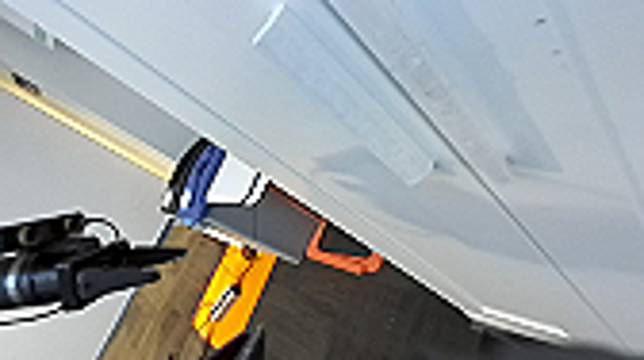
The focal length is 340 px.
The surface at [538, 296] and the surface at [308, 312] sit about 1.1m from each other.
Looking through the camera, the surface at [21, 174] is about 1.8m away.
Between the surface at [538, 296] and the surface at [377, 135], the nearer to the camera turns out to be the surface at [377, 135].
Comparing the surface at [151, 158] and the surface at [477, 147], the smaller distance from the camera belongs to the surface at [477, 147].
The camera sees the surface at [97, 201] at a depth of 2.0m.
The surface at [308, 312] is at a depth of 1.6m.
